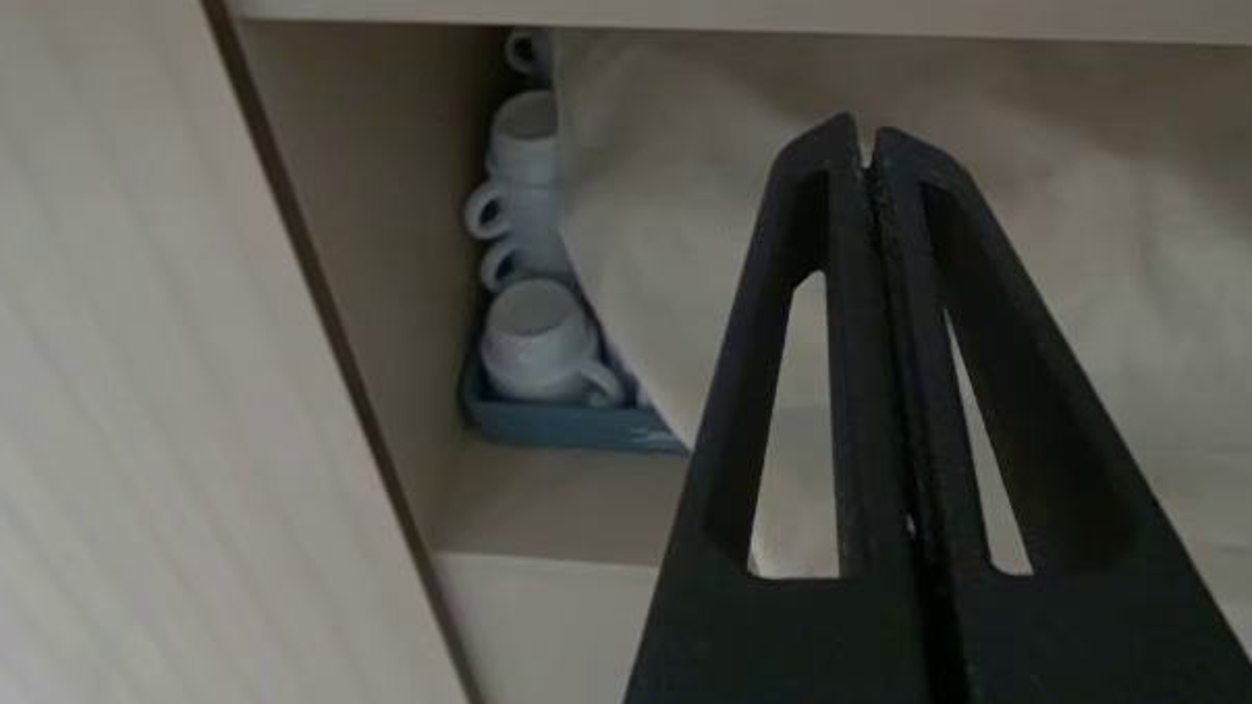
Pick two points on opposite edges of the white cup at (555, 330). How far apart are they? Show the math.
Physical size ≈ 7.3 cm
Edge pixels: (551, 401), (558, 283)
Size in the image = √((558 - 551)² + (401 - 283)²) = 118 px
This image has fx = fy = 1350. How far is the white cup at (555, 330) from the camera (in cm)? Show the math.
Distance from the camera = focal length × physical size / size in the image = 1350 × 7.3 / 118 = 83.5 cm
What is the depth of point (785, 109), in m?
0.78
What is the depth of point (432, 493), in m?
0.81
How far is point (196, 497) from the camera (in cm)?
76.6
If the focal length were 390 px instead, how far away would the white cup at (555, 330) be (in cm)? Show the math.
Distance from the camera = focal length × physical size / size in the image = 390 × 7.3 / 118 = 24.1 cm
